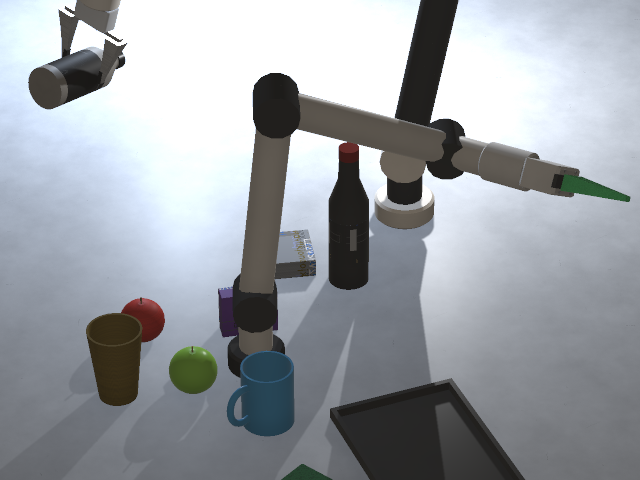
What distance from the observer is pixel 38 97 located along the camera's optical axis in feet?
11.737

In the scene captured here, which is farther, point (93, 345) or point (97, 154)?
point (97, 154)

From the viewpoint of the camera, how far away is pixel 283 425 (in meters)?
3.242

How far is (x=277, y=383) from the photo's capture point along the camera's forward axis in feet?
10.484

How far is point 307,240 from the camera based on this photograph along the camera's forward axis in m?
3.586

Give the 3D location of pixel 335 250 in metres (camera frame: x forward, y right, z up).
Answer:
(3.497, 0.023, -0.016)

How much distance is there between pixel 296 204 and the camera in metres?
3.720

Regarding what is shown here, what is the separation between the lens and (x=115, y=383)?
3273mm

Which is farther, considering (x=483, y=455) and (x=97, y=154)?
(x=97, y=154)

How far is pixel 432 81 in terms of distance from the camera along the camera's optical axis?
3.530 meters

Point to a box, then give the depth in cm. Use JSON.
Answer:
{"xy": [295, 255], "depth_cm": 355.3}

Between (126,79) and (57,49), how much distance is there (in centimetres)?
16.5

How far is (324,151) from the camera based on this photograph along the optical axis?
12.628 ft

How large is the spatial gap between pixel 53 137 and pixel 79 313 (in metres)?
0.499

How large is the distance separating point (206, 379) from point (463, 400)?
1.174 feet

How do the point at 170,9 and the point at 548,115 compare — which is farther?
the point at 170,9

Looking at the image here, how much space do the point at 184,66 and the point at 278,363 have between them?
37.95 inches

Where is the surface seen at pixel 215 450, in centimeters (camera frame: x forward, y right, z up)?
(321.9, -14.2, -28.6)
